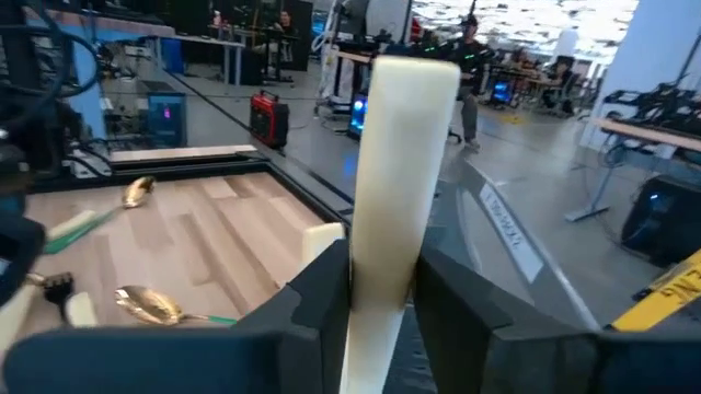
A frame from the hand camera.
Looking at this frame, how far are the fingertips from the cream-handled knife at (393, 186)? Use inches.
1.4
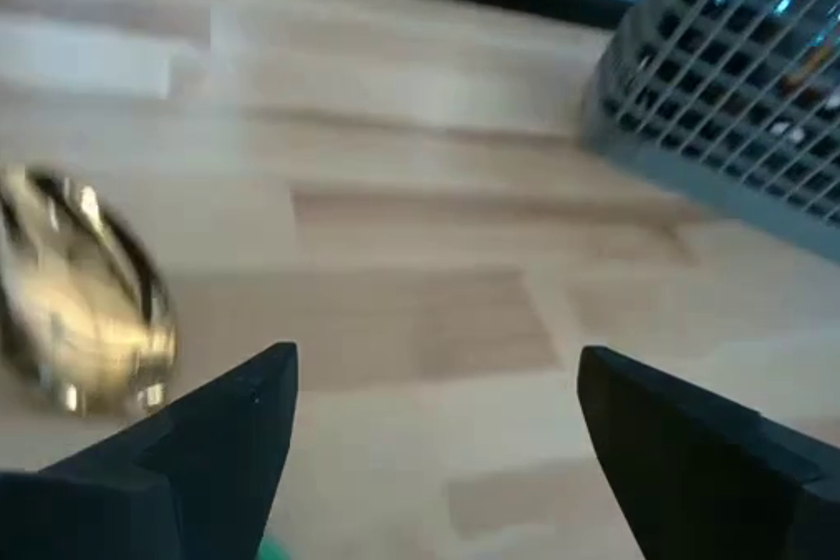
Looking at this frame, how far are the fingertips from the gold spoon? Use inches.
3.3
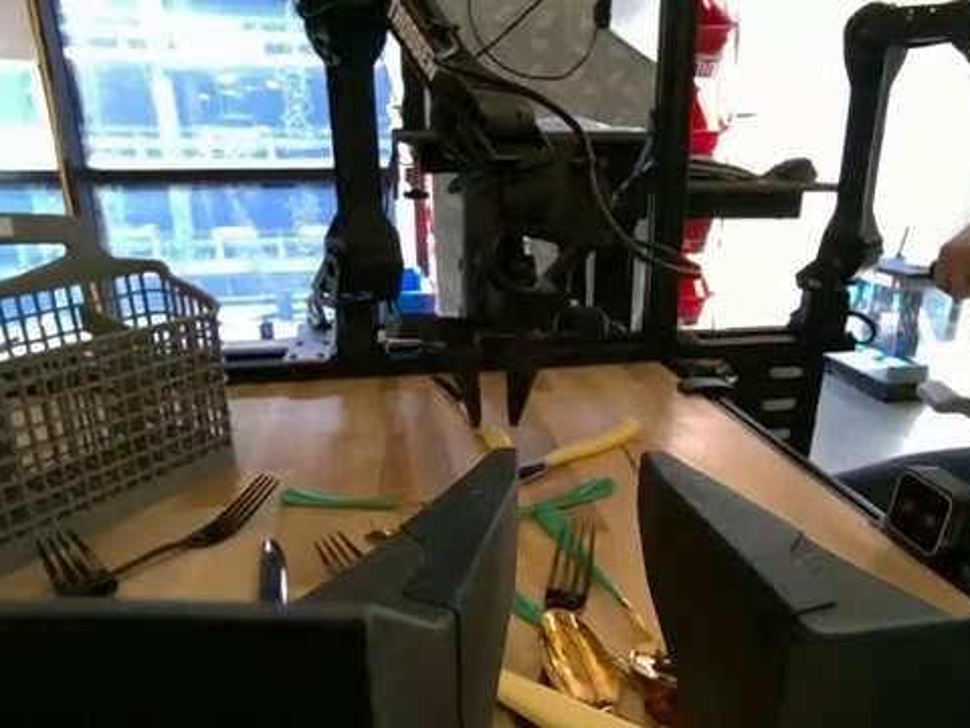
Looking at this frame, how far are the fingertips from the forks at (215, 532)? Use inches.
16.3
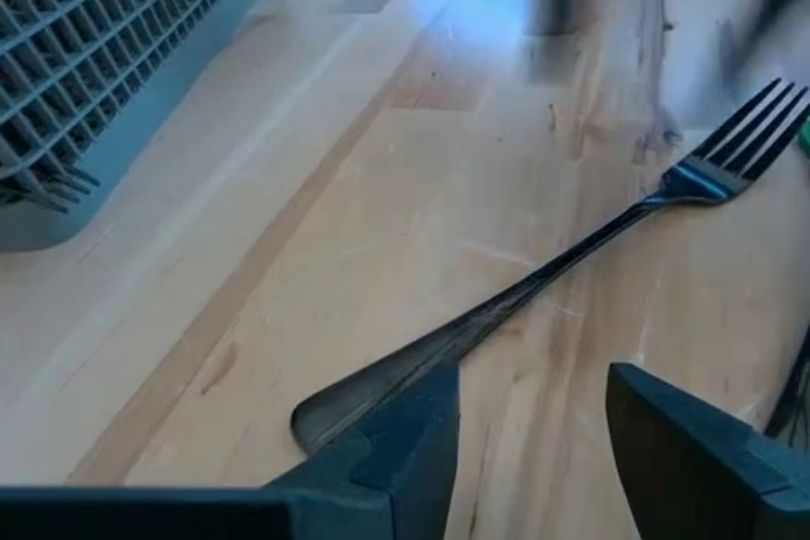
Looking at this frame, how far are the fingertips from the slim dark fork at (703, 180)? Use inches.
4.7
